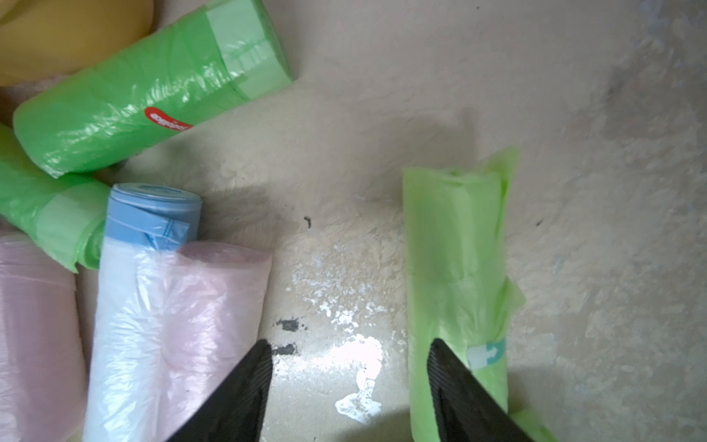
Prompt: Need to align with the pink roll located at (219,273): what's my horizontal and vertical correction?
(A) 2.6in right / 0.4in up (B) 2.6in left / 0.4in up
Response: (B) 2.6in left / 0.4in up

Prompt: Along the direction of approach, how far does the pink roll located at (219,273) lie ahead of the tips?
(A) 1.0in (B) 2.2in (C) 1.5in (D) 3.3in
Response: (C) 1.5in

